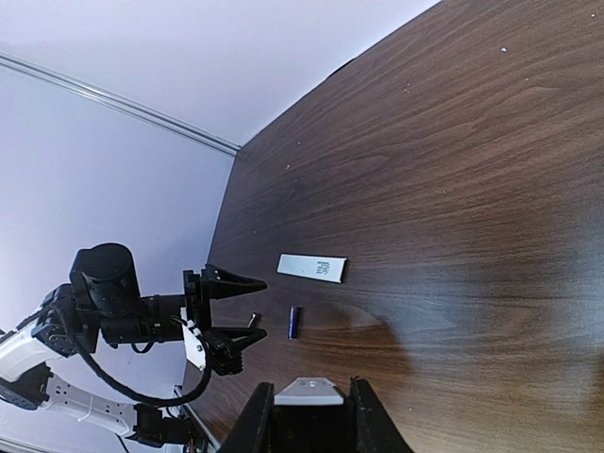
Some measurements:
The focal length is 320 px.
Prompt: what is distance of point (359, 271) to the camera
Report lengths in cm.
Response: Approx. 34.4 cm.

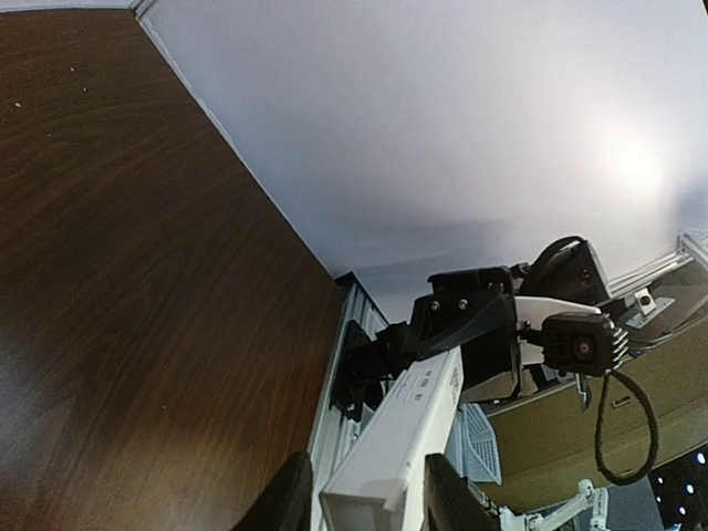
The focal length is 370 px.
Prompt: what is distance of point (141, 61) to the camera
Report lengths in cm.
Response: Approx. 44.9 cm.

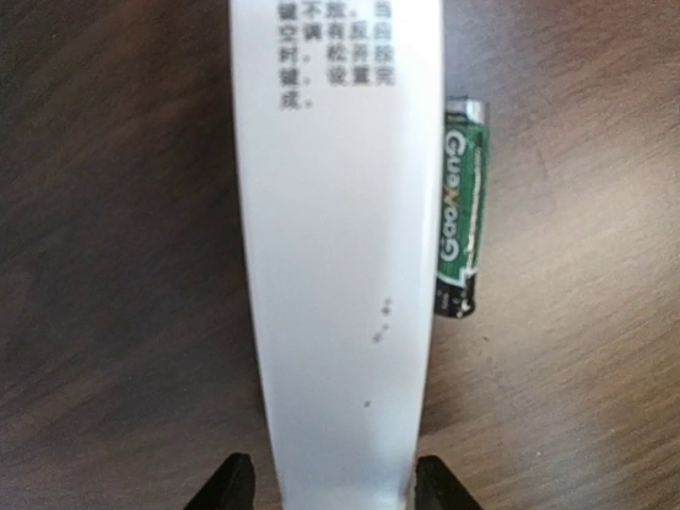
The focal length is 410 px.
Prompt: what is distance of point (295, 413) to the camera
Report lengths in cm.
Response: Approx. 6.9 cm.

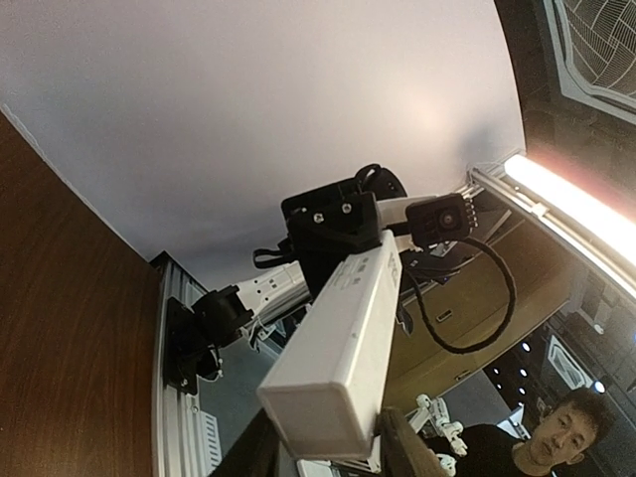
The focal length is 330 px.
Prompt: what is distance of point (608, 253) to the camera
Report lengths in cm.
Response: Approx. 46.1 cm.

